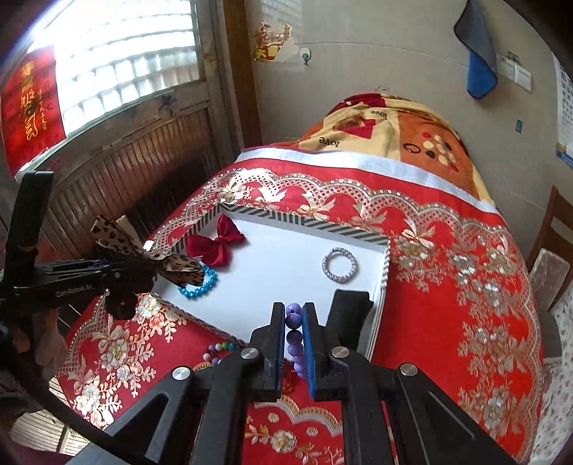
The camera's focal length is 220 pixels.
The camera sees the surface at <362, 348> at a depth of 23.9 cm.
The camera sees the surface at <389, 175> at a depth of 43.0 cm.
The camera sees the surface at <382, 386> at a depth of 6.2 cm.
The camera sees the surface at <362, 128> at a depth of 49.7 cm.
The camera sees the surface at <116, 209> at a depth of 43.1 cm.
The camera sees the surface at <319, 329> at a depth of 9.5 cm.
